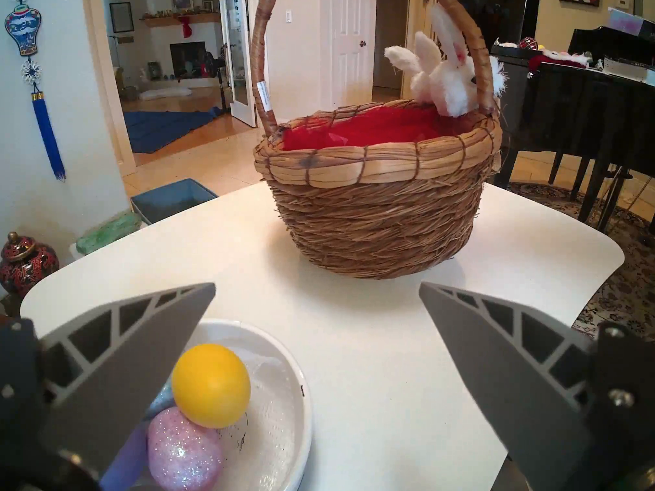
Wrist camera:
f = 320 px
how far away is the pink glitter egg at pixel (185, 450) from the camera in this shot
Use mm. -> ~139 mm
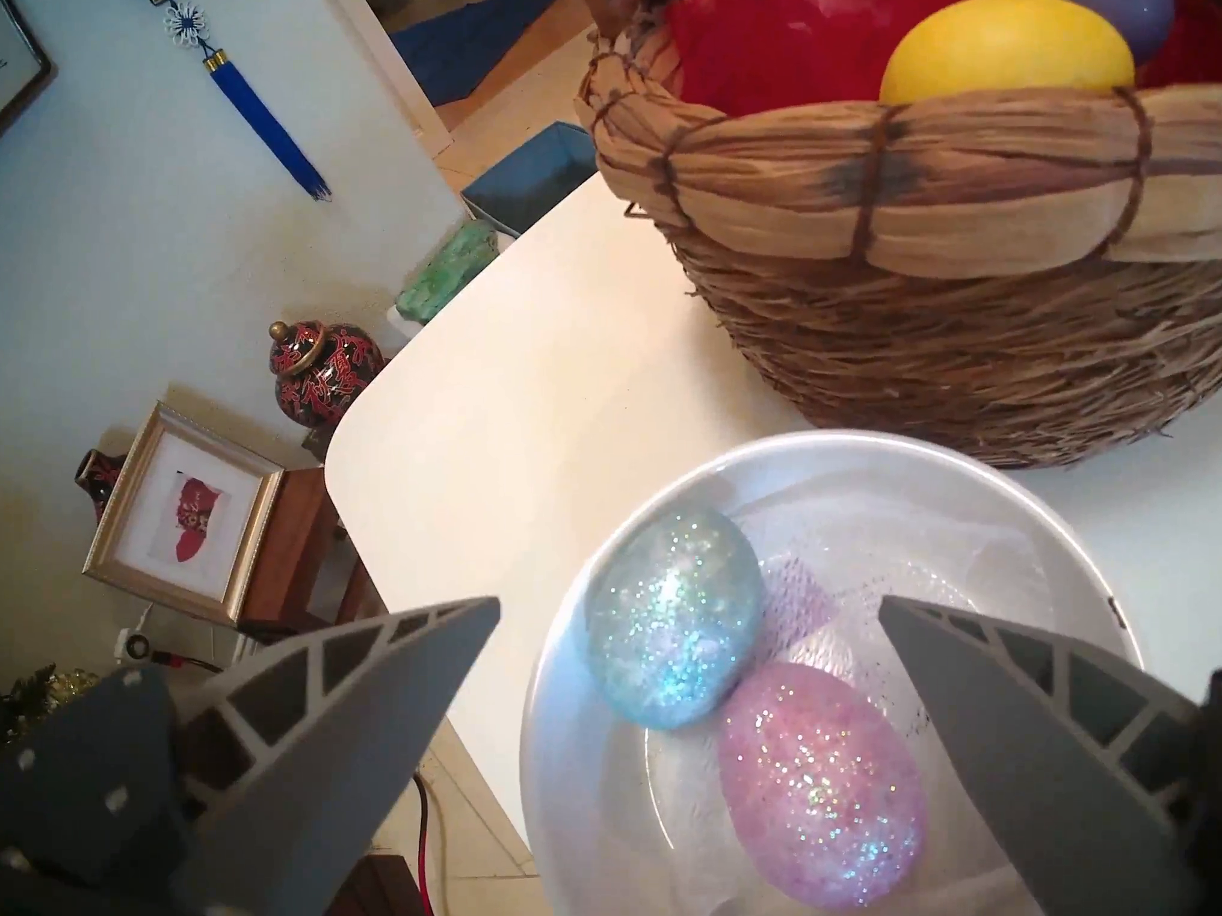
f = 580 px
how far away is the white bowl from the camera in this shot
Use mm. -> ~132 mm
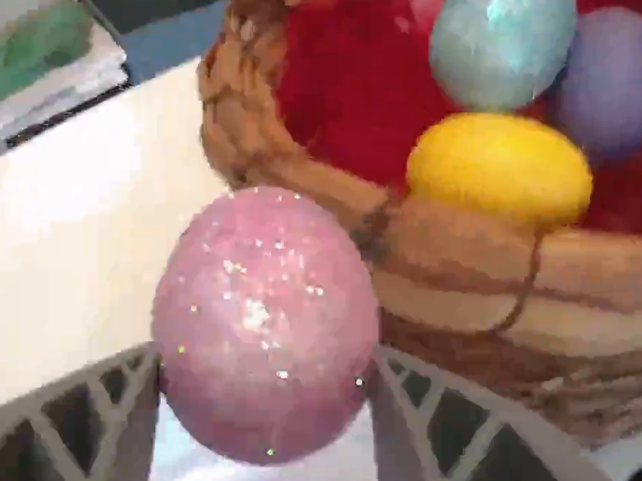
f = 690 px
how far away is the brown wicker basket from the camera in this shot
Use mm. -> ~165 mm
